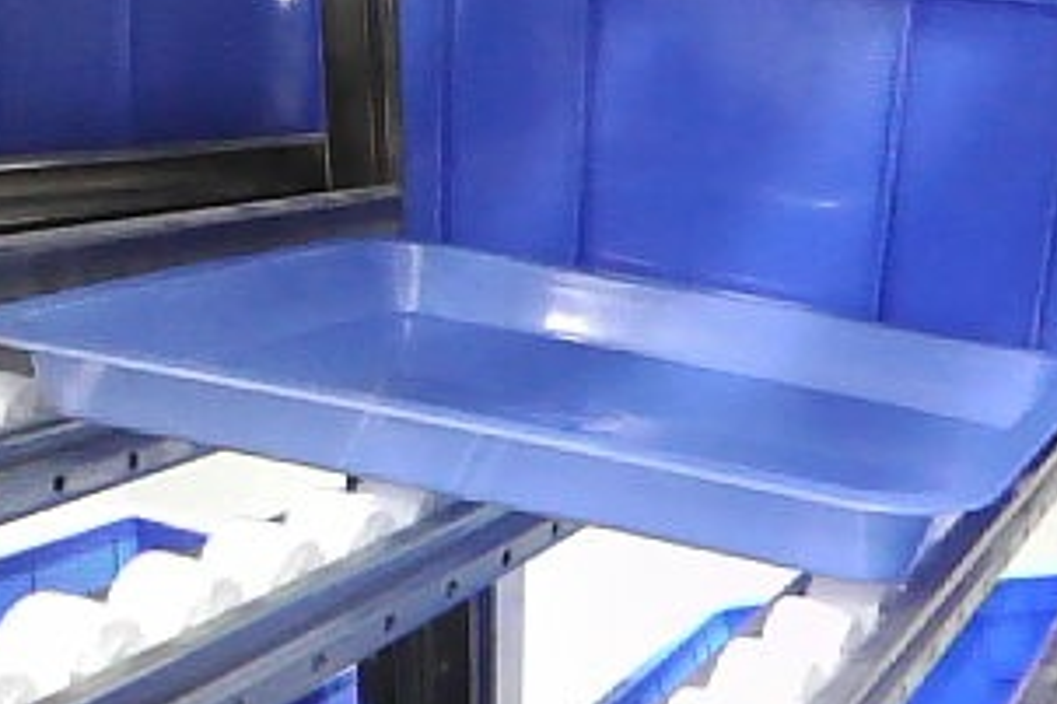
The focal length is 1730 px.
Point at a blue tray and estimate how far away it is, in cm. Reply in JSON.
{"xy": [551, 376], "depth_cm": 70.0}
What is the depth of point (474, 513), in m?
0.555
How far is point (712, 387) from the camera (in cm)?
69.5
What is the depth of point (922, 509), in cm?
45.5
